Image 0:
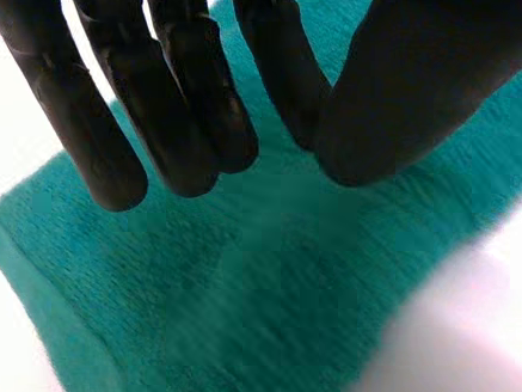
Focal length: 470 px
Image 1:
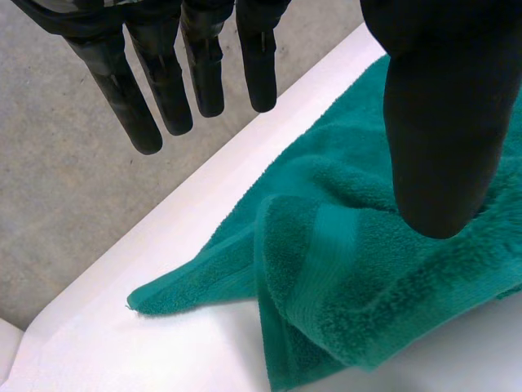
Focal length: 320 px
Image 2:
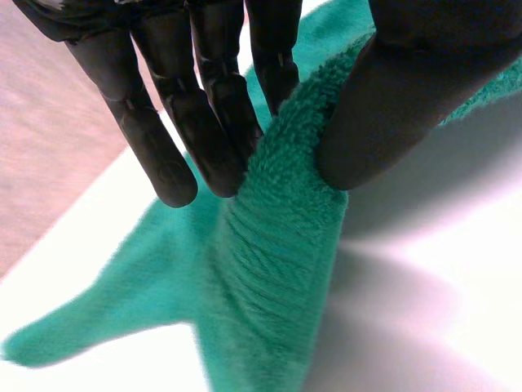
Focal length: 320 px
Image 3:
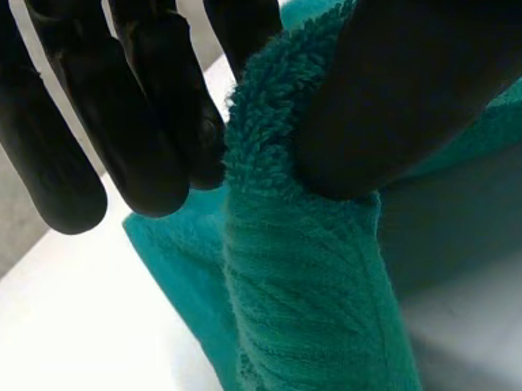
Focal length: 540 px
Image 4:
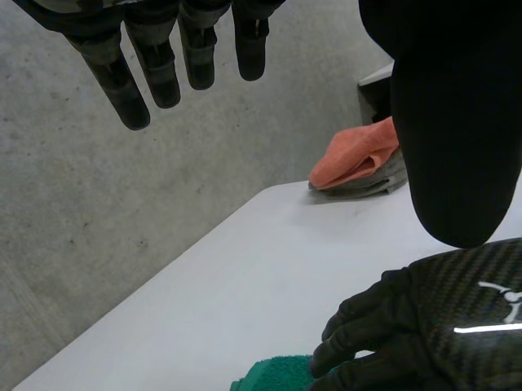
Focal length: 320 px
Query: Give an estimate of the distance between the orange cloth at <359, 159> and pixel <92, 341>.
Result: Estimated: 22.1 inches.
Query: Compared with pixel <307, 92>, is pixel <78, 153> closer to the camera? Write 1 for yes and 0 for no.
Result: 1
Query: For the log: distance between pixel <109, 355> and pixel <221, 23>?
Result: Straight line: 34.9 inches.
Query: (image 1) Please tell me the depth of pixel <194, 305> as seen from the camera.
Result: 12.2 inches, roughly.
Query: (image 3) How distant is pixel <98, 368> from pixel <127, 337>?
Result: Somewhere around 1.0 inches.
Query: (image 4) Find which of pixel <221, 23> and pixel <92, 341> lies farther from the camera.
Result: Pixel <221, 23> is deeper.
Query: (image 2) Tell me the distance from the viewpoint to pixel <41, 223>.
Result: About 21.5 inches.
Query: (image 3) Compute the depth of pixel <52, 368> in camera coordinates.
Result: Approximately 13.8 inches.
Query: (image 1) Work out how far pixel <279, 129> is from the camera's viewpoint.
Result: 21.9 inches, roughly.
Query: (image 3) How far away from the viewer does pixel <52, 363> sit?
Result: The camera is 14.0 inches from pixel <52, 363>.
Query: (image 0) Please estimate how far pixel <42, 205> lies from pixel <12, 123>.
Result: Close to 5.1 inches.
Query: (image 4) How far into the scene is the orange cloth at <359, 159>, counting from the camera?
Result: The camera is 23.1 inches from the orange cloth at <359, 159>.
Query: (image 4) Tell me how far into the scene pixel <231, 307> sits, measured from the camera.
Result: 18.1 inches from the camera.
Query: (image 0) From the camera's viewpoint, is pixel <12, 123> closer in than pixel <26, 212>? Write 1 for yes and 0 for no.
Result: 0
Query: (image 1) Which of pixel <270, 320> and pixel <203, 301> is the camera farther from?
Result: Pixel <203, 301>, I'd say.
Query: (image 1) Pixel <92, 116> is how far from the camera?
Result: 23.1 inches.
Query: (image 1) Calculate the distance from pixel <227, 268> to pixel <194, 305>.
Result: Somewhere around 2.1 inches.
